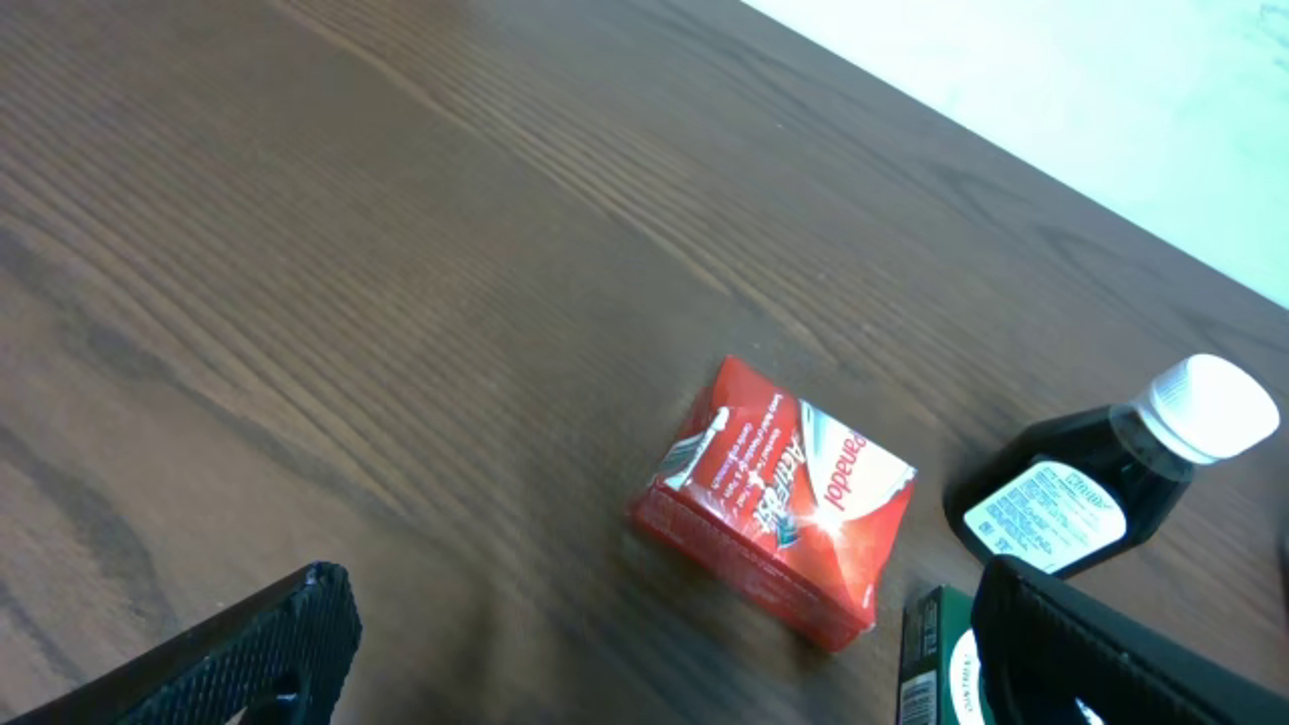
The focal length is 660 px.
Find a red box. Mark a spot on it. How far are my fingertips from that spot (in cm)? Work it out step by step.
Where the fingertips would meet: pixel (641, 595), depth ≈ 9.5 cm
Red box: pixel (776, 496), depth ≈ 21.9 cm
Ahead = object depth − fingertip depth = 21.9 − 9.5 = 12.4 cm
Right of the fingertips ≈ 4.4 cm
Down from the fingertips ≈ 1.1 cm
Straight-line distance = √(ahead² + right² + down²) = √(12.4² + 4.4² + 1.1²) = 13.2 cm
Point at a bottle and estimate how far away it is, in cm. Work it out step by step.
Position in the image: (1072, 496)
Edges: (1088, 411), (1146, 539)
Span in pixels = √((1146 − 1088)² + (539 − 411)²) = 141 px
Real span ≈ 4.9 cm
Depth = focal length × real span / span in pixels = 660 × 4.9 / 141 = 22.9 cm
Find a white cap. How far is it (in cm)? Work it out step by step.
Position in the image: (1205, 409)
Edges: (1170, 448), (1246, 373)
Span in pixels = √((1246 − 1170)² + (448 − 373)²) = 107 px
Real span ≈ 3.3 cm
Depth = focal length × real span / span in pixels = 660 × 3.3 / 107 = 20.4 cm
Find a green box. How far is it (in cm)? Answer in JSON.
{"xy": [941, 691], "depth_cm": 20.3}
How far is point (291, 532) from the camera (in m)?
0.200
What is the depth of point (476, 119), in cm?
35.5
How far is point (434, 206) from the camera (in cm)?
30.5
